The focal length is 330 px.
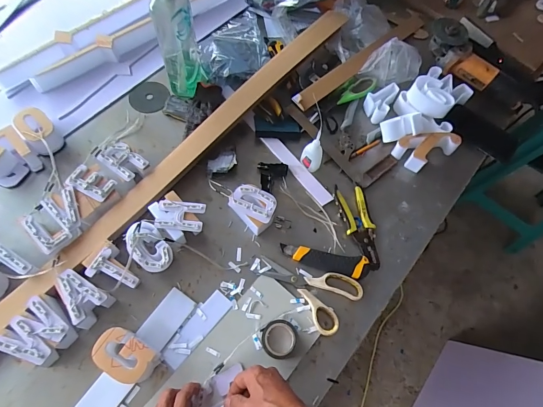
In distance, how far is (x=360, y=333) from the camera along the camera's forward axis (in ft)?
1.851

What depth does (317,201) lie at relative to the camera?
662 mm

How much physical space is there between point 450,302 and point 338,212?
3.216 feet

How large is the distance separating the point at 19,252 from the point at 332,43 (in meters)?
0.812

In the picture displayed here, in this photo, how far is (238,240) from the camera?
62.2 cm

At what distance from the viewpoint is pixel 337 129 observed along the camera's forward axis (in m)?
0.739

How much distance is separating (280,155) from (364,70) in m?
0.300

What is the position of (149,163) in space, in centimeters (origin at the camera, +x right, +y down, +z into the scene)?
(-23.9, -7.9, 65.4)

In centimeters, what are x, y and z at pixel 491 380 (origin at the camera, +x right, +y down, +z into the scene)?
(66.8, 53.9, 101.4)

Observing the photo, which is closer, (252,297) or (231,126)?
(252,297)

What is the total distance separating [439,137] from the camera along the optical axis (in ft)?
2.315

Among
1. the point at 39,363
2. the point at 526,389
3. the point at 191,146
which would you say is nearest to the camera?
the point at 39,363

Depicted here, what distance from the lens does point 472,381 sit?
105.2 cm

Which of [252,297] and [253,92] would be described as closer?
[252,297]

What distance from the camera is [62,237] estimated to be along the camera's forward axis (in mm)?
554

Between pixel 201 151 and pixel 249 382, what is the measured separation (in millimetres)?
409

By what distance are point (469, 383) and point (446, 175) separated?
0.753 meters

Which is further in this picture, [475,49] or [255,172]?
[475,49]

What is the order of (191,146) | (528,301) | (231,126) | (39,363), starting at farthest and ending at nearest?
(528,301) → (231,126) → (191,146) → (39,363)

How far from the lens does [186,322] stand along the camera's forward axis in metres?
0.547

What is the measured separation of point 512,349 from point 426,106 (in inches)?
43.58

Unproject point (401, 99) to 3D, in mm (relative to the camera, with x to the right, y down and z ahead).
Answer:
(296, -237, 759)

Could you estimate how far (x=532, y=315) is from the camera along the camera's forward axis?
1338mm
